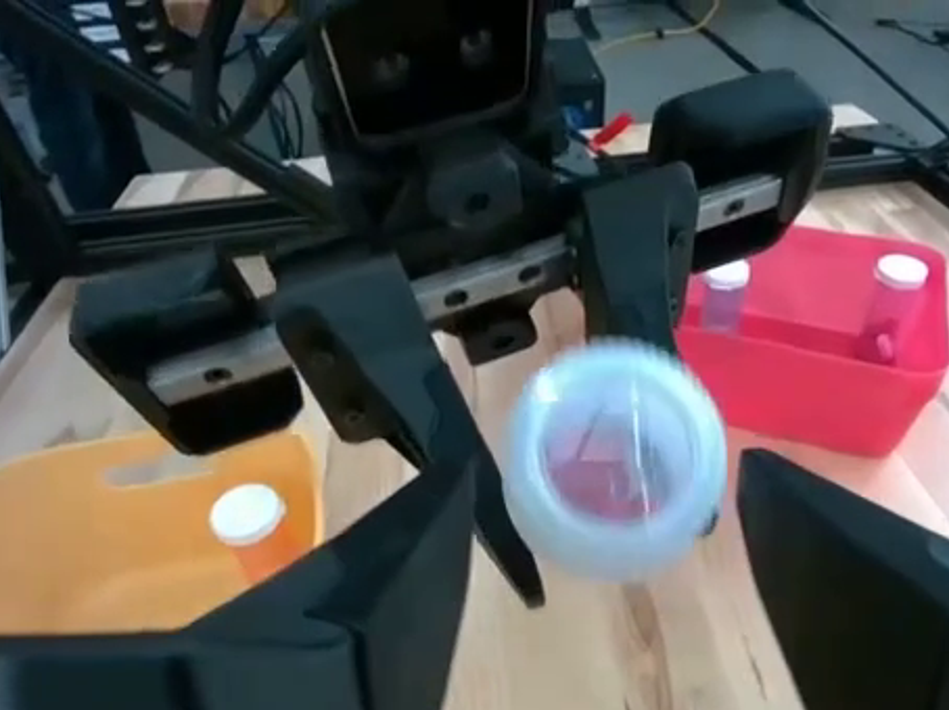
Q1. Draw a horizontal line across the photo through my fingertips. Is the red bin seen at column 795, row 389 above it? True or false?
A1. true

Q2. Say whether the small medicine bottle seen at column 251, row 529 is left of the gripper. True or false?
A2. true

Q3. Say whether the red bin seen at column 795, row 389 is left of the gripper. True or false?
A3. false

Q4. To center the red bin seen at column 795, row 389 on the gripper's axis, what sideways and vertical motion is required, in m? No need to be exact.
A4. right 0.11 / down 0.08

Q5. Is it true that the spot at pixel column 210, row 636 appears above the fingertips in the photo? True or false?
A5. false

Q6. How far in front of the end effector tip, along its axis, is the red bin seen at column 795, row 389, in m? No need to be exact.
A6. 0.23

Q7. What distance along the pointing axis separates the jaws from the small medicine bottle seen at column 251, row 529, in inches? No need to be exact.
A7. 5

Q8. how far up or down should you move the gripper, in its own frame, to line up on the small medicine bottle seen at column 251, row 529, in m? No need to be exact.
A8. down 0.10

